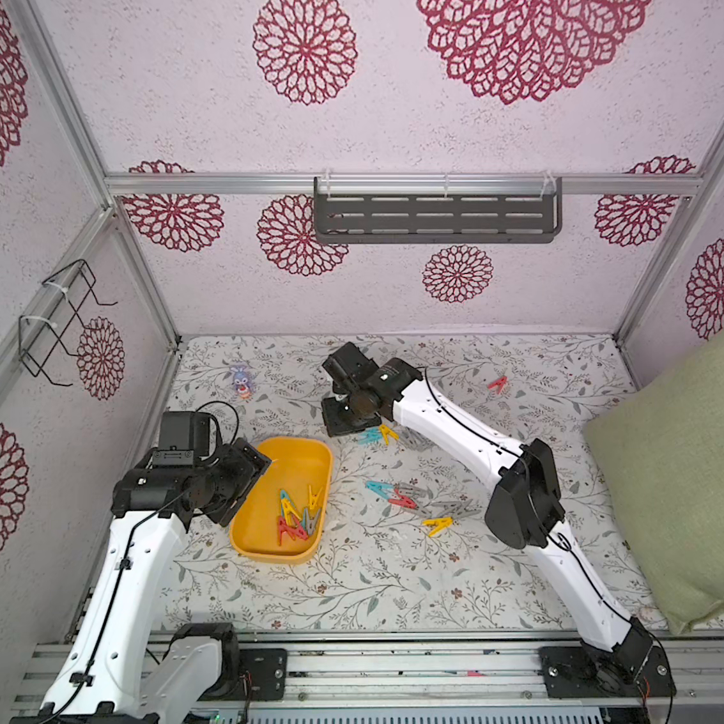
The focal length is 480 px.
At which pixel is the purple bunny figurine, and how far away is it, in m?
(241, 383), 1.099 m
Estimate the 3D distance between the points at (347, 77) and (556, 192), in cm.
44.6
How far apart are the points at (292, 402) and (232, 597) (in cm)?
43.1
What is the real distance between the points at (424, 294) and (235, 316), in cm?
49.2
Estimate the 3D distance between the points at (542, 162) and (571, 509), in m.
0.688
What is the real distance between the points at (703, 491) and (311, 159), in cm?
89.7
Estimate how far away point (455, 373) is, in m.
1.173
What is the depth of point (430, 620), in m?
0.810
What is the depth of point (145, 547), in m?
0.474
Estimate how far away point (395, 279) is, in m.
1.158
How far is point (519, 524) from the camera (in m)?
0.585
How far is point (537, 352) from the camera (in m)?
1.211
